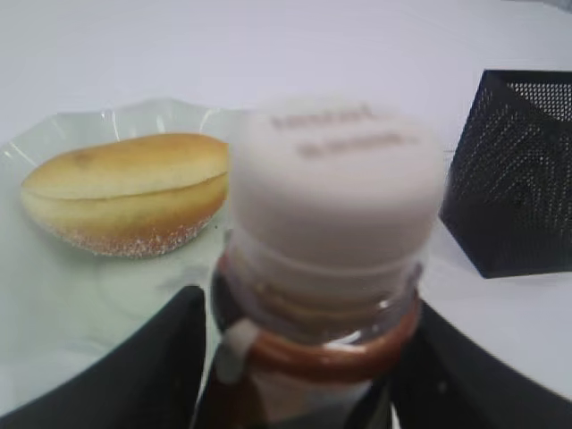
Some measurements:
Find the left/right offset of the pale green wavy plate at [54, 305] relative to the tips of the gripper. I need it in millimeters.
Probably 121 mm to the left.
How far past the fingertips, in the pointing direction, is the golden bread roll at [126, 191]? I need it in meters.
0.117 m ahead.
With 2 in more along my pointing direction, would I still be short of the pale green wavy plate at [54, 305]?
Yes
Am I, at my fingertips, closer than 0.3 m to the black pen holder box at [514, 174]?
Yes
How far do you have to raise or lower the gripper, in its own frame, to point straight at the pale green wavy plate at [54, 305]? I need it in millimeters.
Shift 58 mm down.
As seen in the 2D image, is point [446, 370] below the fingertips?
Yes.
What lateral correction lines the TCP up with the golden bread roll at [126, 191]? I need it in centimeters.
Just about 8.8 cm to the left.
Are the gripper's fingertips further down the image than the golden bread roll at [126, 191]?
Yes.
